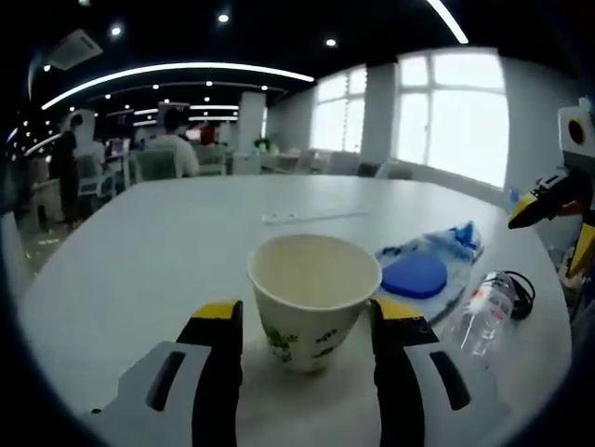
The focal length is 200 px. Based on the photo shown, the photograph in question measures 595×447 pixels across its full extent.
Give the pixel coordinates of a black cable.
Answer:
[521,291]

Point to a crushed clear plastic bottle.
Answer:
[482, 315]

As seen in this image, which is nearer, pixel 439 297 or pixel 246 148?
pixel 439 297

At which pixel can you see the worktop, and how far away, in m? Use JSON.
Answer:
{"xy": [158, 251], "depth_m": 0.215}

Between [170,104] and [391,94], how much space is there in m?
3.365

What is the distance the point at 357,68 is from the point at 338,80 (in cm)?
57.6

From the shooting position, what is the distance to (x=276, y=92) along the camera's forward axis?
513.6 cm

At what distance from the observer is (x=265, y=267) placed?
4.46 inches

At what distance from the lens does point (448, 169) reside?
6.302 ft

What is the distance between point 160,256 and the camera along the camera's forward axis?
0.678 feet

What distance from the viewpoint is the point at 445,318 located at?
0.146 m

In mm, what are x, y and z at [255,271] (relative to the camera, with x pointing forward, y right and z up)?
(104, -28, -30)

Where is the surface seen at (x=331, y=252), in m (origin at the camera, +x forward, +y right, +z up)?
(0.125, 0.017, -0.023)

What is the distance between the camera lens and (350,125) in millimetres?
3338

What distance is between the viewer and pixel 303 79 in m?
3.973

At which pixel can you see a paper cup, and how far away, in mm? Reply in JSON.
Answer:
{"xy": [314, 295], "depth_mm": 125}

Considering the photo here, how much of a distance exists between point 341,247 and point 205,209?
369 millimetres

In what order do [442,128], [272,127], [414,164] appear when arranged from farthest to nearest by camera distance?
[272,127]
[414,164]
[442,128]

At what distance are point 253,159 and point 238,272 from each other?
299.5cm

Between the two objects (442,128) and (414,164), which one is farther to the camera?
(414,164)

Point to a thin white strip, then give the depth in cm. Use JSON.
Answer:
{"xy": [312, 216], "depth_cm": 41.0}

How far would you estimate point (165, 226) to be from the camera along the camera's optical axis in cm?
28.9
